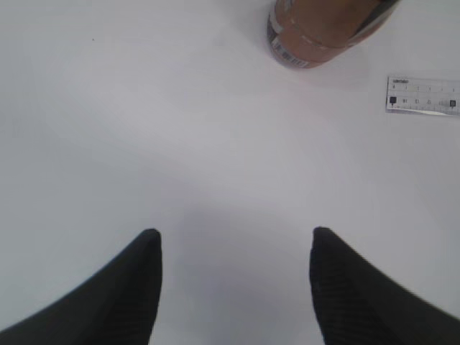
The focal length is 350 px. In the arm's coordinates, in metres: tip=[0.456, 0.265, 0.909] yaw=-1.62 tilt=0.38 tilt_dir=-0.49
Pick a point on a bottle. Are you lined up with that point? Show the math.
Bottle: at (309, 31)
Where the gripper would land: (201, 198)
Error right in the image ≈ 0.056 m
Error up in the image ≈ 0.105 m
Image right, in the arm's axes = (cos(yaw), sin(yaw)) = (cos(-1.62), sin(-1.62)) = (-0.049, -0.999)
Image up, in the arm's axes = (-sin(yaw), cos(yaw)) = (0.999, -0.049)
Move = error right × image right + error up × image up = 0.056 × (-0.049, -0.999) + 0.105 × (0.999, -0.049) = (0.102, -0.061) m
New position = tip + move = (0.456, 0.265) + (0.102, -0.061) = (0.558, 0.204) m
Distance to move = √(0.102² + (-0.061)²) = 0.119 m
Lined up (within 0.02 m)? 0.119 ≥ 0.02, so no
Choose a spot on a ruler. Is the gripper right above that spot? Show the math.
Ruler: at (410, 95)
Where the gripper would land: (201, 198)
Error right in the image ≈ 0.168 m
Error up in the image ≈ 0.082 m
Image right, in the arm's axes = (cos(yaw), sin(yaw)) = (cos(-1.62), sin(-1.62)) = (-0.049, -0.999)
Image up, in the arm's axes = (-sin(yaw), cos(yaw)) = (0.999, -0.049)
Move = error right × image right + error up × image up = 0.168 × (-0.049, -0.999) + 0.082 × (0.999, -0.049) = (0.074, -0.172) m
New position = tip + move = (0.456, 0.265) + (0.074, -0.172) = (0.530, 0.093) m
Distance to move = √(0.074² + (-0.172)²) = 0.187 m
Lined up (within 0.02 m)? 0.187 ≥ 0.02, so no
